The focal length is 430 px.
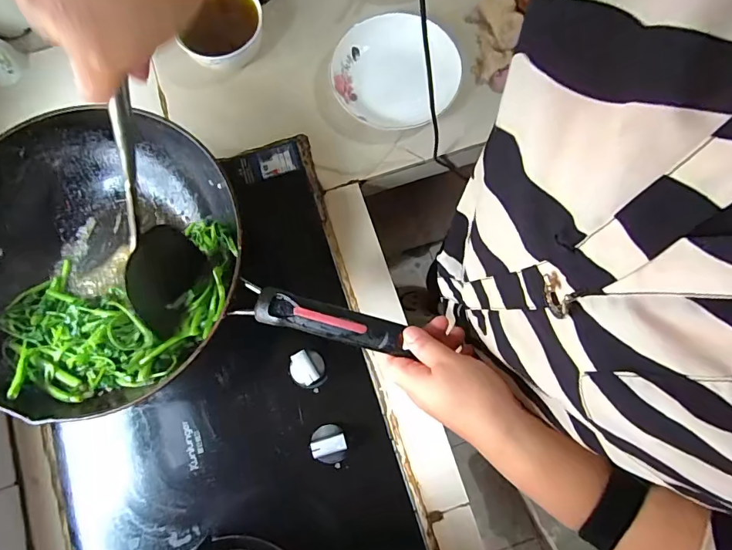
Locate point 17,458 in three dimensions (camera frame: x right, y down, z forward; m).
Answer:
(-0.438, 0.230, 0.513)

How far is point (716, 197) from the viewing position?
0.17 meters

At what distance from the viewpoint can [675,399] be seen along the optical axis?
7.27 inches

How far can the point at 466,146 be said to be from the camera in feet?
2.06

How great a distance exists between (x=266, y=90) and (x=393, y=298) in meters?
0.35

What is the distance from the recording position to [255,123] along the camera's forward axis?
1.998ft

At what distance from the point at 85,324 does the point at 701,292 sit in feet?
1.69

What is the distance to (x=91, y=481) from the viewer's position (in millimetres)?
769

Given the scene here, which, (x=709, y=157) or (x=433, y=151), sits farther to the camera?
(x=433, y=151)

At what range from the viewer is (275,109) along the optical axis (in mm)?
616

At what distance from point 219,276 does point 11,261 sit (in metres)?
0.25

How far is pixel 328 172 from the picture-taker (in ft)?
2.00

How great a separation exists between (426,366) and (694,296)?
216 millimetres

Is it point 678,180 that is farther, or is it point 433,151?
point 433,151

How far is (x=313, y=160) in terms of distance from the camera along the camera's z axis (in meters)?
0.61

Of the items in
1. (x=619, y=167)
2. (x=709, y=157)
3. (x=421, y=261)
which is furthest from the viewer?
(x=421, y=261)

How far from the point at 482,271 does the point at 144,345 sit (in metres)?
0.34

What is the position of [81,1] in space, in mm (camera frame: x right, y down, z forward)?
(-106, -101, 156)

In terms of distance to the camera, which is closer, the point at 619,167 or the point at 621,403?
the point at 619,167

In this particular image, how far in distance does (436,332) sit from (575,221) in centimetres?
21.0

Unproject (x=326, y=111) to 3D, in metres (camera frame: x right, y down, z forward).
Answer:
(-0.060, -0.239, 0.631)

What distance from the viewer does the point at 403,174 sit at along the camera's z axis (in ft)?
2.10

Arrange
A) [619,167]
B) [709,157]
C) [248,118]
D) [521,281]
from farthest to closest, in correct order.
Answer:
[248,118] → [521,281] → [619,167] → [709,157]
